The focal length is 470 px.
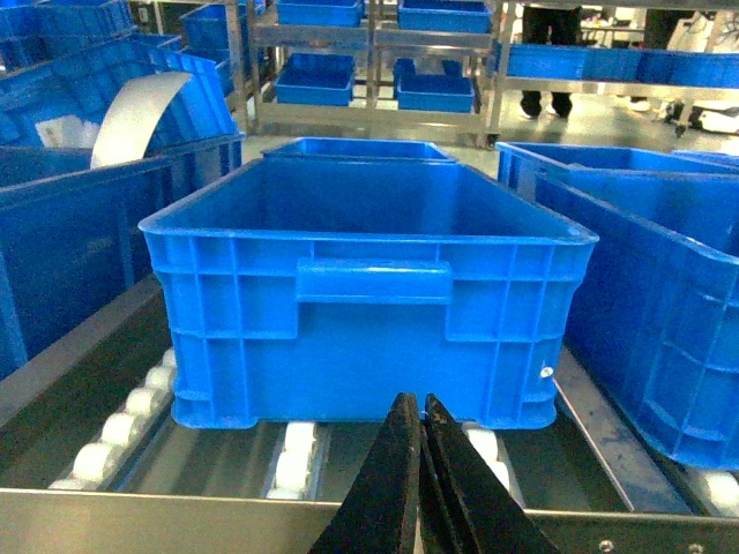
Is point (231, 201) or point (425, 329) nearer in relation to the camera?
point (425, 329)

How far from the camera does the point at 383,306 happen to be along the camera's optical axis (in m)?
0.328

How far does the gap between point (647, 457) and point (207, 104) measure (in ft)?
3.099

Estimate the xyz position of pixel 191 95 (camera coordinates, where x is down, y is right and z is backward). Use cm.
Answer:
(-36.2, -35.1, -86.2)

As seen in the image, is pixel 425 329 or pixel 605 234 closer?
pixel 425 329

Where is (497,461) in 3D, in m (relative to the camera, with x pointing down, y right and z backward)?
(0.135, 0.092, -0.365)

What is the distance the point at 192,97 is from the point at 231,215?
1.610ft

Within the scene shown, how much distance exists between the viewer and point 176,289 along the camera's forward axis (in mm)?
321

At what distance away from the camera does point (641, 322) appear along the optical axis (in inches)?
15.03

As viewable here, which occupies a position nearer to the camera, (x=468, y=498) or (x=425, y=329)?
(x=468, y=498)

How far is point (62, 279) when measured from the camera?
46.4 centimetres

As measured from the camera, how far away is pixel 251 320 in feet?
1.080

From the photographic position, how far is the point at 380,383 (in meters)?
0.359

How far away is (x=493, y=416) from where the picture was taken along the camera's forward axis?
0.374 m

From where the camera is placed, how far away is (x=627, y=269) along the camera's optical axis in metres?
0.404

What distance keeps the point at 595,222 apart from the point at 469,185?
0.697 feet

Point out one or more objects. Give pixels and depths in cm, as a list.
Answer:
- crate (370, 300): 30.8 cm

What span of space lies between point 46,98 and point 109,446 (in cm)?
61.1
